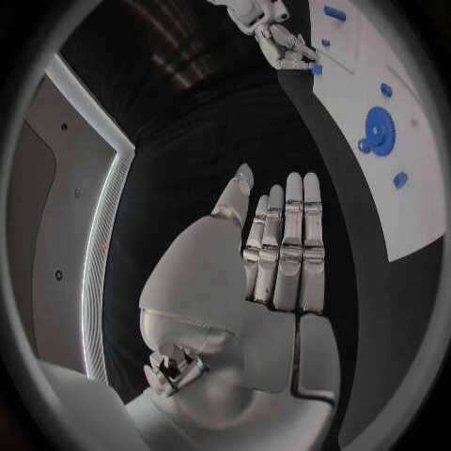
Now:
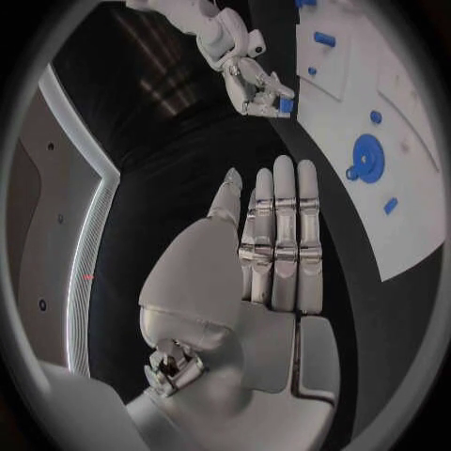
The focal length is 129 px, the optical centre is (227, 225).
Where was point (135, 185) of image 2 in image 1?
[150, 157]
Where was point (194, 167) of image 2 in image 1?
[209, 138]
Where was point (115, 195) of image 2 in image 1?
[130, 169]
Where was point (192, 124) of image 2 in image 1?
[206, 96]
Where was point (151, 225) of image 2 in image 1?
[166, 194]
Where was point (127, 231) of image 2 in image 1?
[142, 201]
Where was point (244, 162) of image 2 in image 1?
[260, 133]
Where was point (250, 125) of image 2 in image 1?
[266, 98]
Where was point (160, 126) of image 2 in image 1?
[174, 99]
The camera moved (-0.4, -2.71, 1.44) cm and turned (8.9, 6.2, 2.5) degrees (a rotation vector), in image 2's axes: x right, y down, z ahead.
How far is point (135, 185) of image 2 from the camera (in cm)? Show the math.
Same point in image 1: (150, 157)
Lens distortion: too large to triangulate
Depth ~ 109.8 cm
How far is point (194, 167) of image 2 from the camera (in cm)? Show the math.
Same point in image 1: (209, 138)
Lens distortion: too large to triangulate
Depth ~ 95.6 cm
